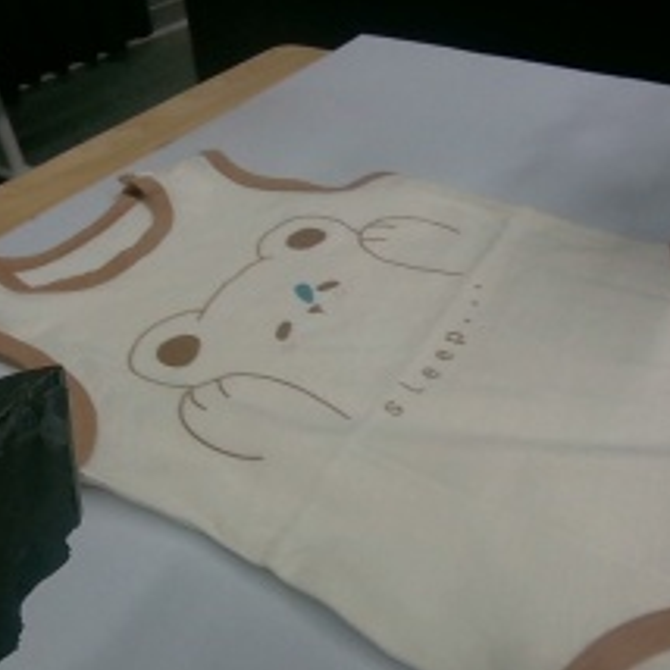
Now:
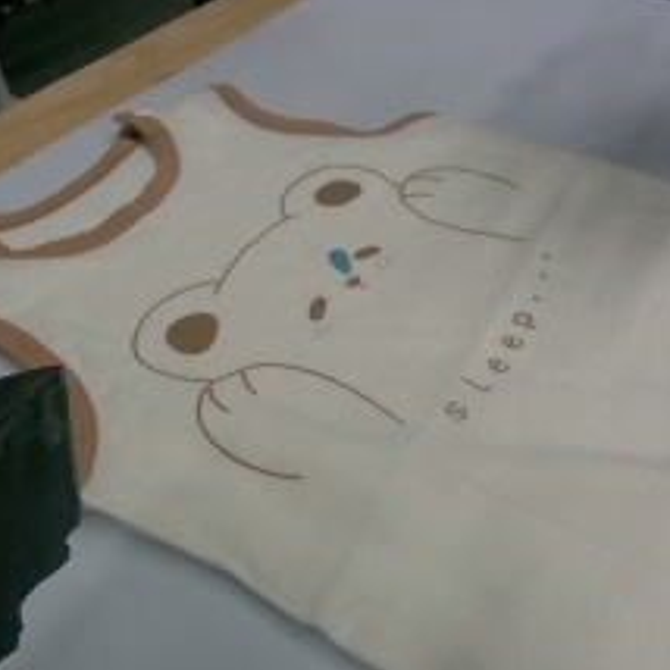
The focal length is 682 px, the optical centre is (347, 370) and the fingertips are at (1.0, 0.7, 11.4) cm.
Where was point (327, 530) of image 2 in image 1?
[281, 498]
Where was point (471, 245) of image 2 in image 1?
[415, 279]
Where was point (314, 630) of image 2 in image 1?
[265, 570]
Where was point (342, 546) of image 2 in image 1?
[293, 510]
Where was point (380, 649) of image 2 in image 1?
[317, 583]
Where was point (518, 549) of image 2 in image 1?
[436, 511]
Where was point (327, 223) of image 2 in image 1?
[295, 263]
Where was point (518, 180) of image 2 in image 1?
[459, 226]
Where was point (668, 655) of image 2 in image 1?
[551, 588]
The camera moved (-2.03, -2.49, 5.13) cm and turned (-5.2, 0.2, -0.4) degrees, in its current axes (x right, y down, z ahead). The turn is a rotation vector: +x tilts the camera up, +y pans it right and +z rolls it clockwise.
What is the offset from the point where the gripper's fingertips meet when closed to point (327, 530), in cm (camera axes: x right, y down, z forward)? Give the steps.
Same point in image 1: (281, 498)
Lens distortion: small
With the camera's turn undone = (281, 498) rotated by (5.2, -0.2, 0.4) degrees = (279, 434)
Parallax in y = 434 - 530 = -96 px
Pixels from centre = 434 - 370 = 64 px
Depth = (focal length × move down - pixels from centre × move ahead) / parallax = (682 × (-2.49) - 64 × 5.13) / (-96) = (-1698.18 - 328.32) / (-96) = -2026.5 / (-96) = 21.1 cm
Right of the camera = (x - centre x) × depth / focal length = (327 - 347) × 21.1 / 682 = -0.6 cm
Down from the camera = (y - centre y) × depth / focal length = (530 - 370) × 21.1 / 682 = 5.0 cm
Offset = (right, down, depth) - fingertips = (-0.6, 5.0, 21.1) - (1.0, 0.7, 11.4) = (-1.6, 4.3, 9.7) cm
Between the fingers? no
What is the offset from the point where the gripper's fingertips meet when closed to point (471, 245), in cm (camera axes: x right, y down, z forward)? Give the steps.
Same point in image 1: (415, 279)
Lens distortion: small
With the camera's turn undone = (415, 279) rotated by (5.2, -0.2, 0.4) degrees = (415, 216)
Parallax in x = 415 - 471 = -56 px
Pixels from centre = 415 - 347 = 68 px
Depth = (focal length × move right - pixels from centre × move ahead) / parallax = (682 × (-2.03) - 68 × 5.13) / (-56) = (-1384.46 - 348.84) / (-56) = -1733.3 / (-56) = 31.0 cm
Right of the camera = (x - centre x) × depth / focal length = (471 - 347) × 31.0 / 682 = 5.6 cm
Down from the camera = (y - centre y) × depth / focal length = (245 - 370) × 31.0 / 682 = -5.7 cm
Offset = (right, down, depth) - fingertips = (5.6, -5.7, 31.0) - (1.0, 0.7, 11.4) = (4.6, -6.4, 19.6) cm
Between the fingers? no
